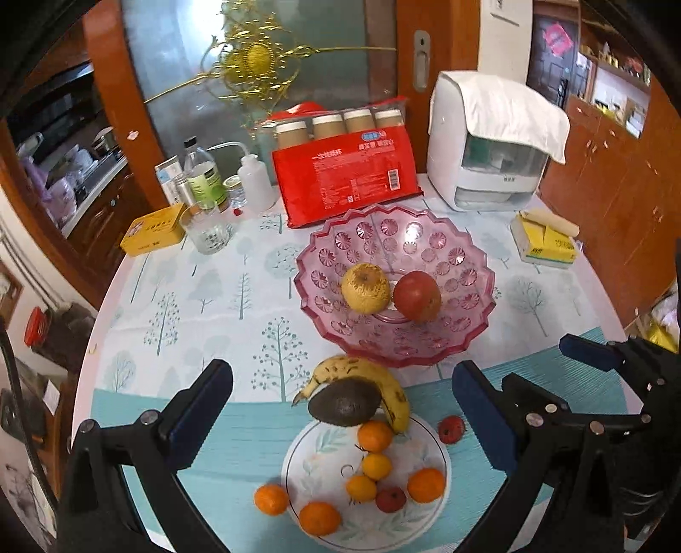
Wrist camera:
How much is the distance from the banana at column 383, row 378 to the red apple at column 417, row 295? -> 11.4 centimeters
Let me know the depth of the spot at pixel column 425, row 491. -> 20.4 centimeters
Who is nearer to the camera, the banana at column 383, row 378 or the yellow tissue pack at column 544, row 244? -> The banana
Check: the white appliance at column 489, row 161 nearer than 17 centimeters to camera? True or false? -> False
Between the yellow tissue pack at column 544, row 244 and the spot at pixel column 480, row 207, how far is it? -> 17.6 centimeters
So which is further, the white plate at column 307, row 463 or the spot at pixel column 453, row 323? -> The spot at pixel column 453, row 323
How much distance separates the camera from the yellow pear at column 365, row 288? -> 33.6 centimeters
Camera-wise, the spot at pixel column 470, row 491 or the yellow box at column 153, row 229, which is closer? -> The spot at pixel column 470, row 491
